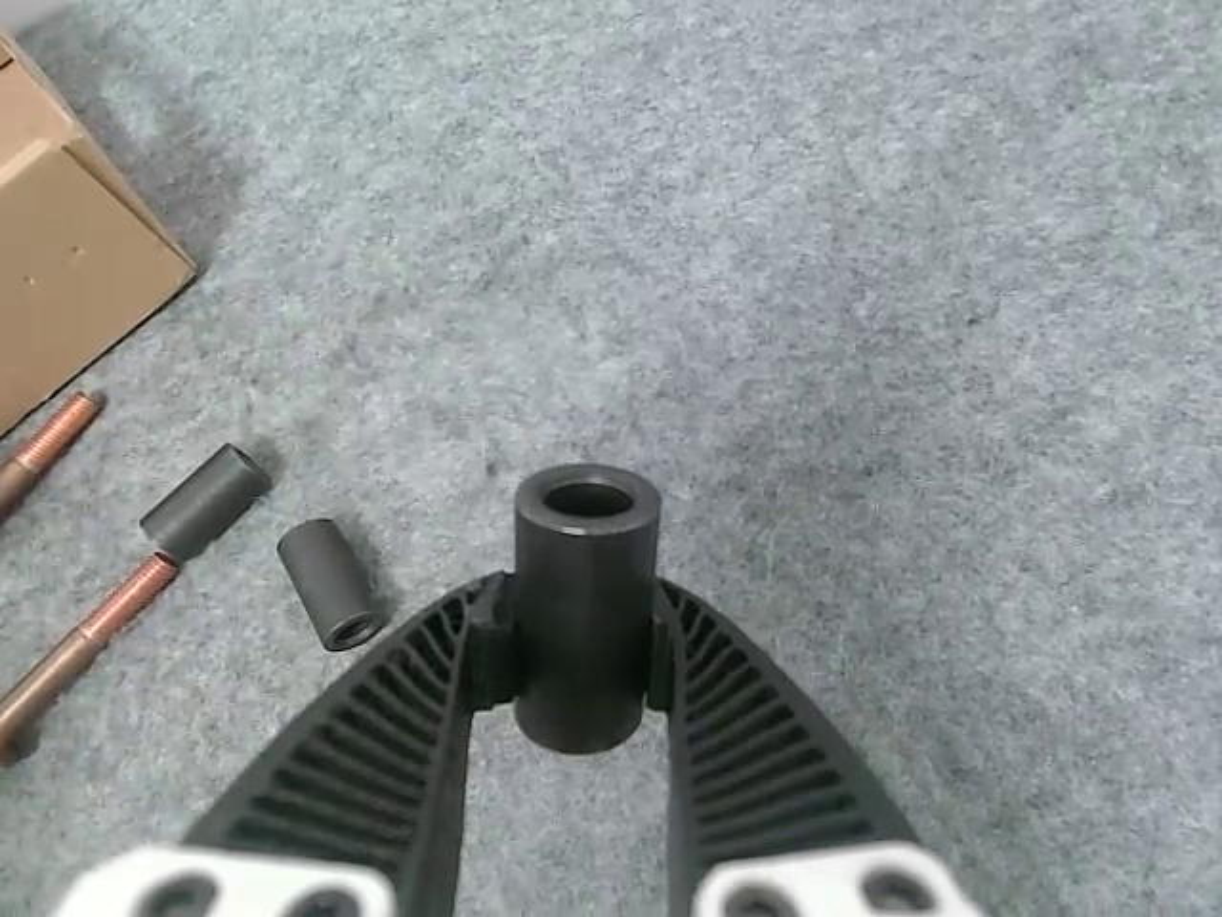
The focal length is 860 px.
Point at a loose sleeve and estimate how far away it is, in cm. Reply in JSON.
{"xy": [333, 583], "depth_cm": 23.5}
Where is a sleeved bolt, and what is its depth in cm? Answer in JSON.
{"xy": [117, 608], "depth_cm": 25.2}
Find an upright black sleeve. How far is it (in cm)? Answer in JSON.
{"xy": [583, 608], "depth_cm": 11.5}
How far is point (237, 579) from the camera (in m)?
0.257
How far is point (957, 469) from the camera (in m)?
0.233
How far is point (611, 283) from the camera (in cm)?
27.7
